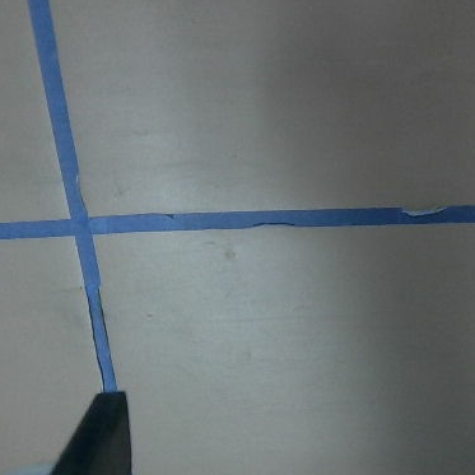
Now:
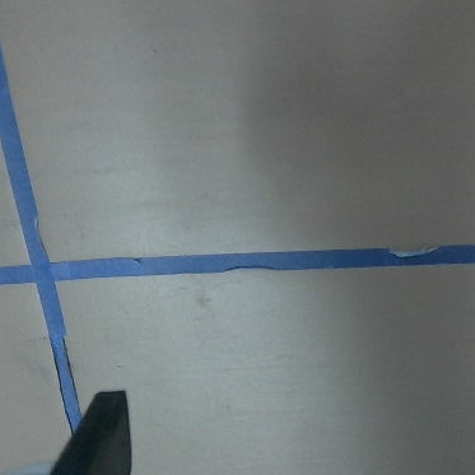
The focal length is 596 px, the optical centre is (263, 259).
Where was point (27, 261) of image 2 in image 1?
[67, 216]
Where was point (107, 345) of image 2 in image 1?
[139, 296]
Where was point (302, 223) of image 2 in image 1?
[323, 183]
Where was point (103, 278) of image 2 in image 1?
[138, 232]
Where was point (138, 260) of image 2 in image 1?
[170, 216]
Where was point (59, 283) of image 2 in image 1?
[96, 236]
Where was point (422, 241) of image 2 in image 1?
[431, 201]
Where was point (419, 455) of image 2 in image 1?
[423, 401]
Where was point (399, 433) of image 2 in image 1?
[405, 381]
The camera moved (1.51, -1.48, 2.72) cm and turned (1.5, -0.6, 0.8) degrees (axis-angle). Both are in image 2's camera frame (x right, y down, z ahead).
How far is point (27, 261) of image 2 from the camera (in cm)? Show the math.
In image 1: (67, 216)
Lens distortion: small
With the camera's turn undone = (67, 216) rotated by (-1.5, 0.6, -0.8) degrees = (74, 234)
Disparity in x = 74 - 27 = 47 px
Pixels from centre = 74 - 263 = -189 px
Depth = (focal length * move right - pixels from centre * move ahead) / disparity = (596 * 1.51 - (-189) * 2.72) / 47 = (899.96 - (-514.08)) / 47 = 1414.04 / 47 = 30.1 cm
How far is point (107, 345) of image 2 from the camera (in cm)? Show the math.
In image 1: (139, 296)
Lens distortion: small
With the camera's turn undone = (139, 296) rotated by (-1.5, 0.6, -0.8) degrees = (146, 313)
Disparity in x = 146 - 107 = 39 px
Pixels from centre = 146 - 263 = -117 px
Depth = (focal length * move right - pixels from centre * move ahead) / disparity = (596 * 1.51 - (-117) * 2.72) / 39 = (899.96 - (-318.24)) / 39 = 1218.2 / 39 = 31.2 cm
